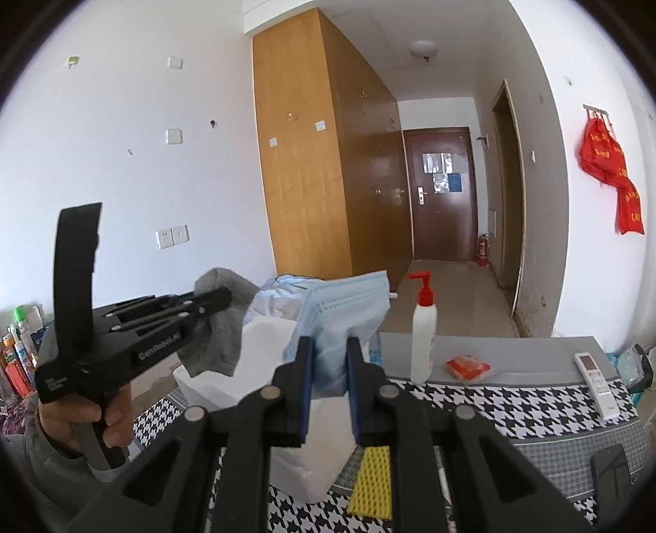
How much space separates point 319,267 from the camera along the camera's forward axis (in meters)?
1.645

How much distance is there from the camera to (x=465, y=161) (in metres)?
2.958

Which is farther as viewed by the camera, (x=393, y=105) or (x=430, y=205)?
(x=430, y=205)

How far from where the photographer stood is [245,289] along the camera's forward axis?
218 millimetres

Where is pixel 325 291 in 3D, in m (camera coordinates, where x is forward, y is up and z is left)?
(0.111, -0.005, 0.001)

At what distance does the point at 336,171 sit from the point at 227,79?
100.4cm

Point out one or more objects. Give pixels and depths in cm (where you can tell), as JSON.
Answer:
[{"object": "white pump bottle", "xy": [423, 328], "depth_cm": 36.8}, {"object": "white remote", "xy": [594, 383]}, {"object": "small orange packet", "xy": [467, 366], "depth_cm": 38.3}, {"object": "houndstooth-covered table", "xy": [512, 400], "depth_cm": 29.8}]

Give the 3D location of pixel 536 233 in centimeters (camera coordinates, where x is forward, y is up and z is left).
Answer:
(127.7, 31.8, -143.8)

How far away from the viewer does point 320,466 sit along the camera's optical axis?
0.213 m

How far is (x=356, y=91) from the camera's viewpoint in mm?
1566

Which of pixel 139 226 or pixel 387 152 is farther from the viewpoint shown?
pixel 387 152

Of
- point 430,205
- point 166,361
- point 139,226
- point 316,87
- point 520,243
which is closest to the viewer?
point 139,226

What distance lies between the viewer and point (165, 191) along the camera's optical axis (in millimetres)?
986

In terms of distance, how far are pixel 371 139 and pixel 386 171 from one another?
1.560 feet

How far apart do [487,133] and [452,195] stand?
111.4 cm

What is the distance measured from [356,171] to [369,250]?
1.933 feet

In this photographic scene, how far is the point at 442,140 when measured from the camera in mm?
3004

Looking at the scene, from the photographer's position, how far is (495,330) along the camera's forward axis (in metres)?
1.671
